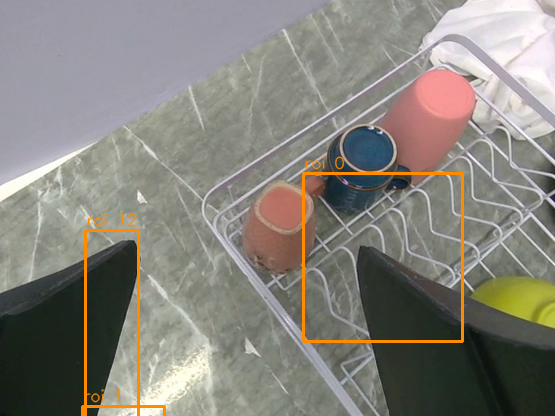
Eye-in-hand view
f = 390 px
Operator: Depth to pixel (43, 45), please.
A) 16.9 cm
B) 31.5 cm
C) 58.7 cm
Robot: B
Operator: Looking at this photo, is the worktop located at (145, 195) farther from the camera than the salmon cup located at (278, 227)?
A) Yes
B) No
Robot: A
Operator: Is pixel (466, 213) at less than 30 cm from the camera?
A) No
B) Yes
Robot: A
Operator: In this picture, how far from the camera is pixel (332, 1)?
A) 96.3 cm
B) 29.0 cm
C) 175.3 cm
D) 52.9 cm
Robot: D
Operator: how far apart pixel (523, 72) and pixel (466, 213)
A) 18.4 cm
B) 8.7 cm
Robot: A
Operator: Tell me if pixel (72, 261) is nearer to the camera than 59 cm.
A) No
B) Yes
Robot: B
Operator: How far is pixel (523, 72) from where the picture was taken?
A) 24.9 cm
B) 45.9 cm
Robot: B
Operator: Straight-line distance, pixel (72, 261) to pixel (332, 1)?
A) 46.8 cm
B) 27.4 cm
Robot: A
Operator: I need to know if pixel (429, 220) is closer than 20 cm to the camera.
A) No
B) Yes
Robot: A
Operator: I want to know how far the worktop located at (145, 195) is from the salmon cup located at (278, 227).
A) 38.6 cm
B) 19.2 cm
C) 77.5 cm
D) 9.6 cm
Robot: B
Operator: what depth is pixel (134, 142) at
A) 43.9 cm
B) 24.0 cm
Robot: A
